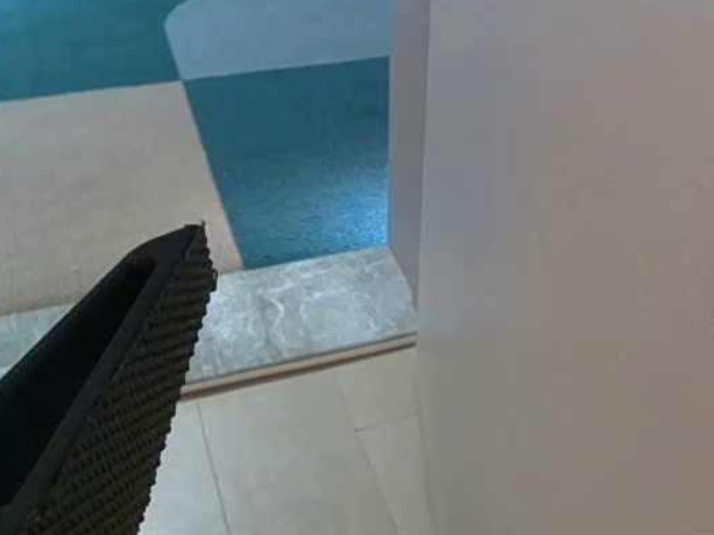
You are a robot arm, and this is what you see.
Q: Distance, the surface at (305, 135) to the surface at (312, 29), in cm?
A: ~49.8 centimeters.
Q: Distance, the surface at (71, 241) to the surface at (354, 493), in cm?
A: ~72.6 centimeters.
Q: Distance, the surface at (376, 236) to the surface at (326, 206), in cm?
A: ~13.3 centimeters.
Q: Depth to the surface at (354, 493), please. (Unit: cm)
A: ~114.7 centimeters.
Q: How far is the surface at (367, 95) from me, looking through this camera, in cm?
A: ~194.6 centimeters.
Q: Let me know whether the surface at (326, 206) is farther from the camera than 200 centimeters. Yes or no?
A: No.
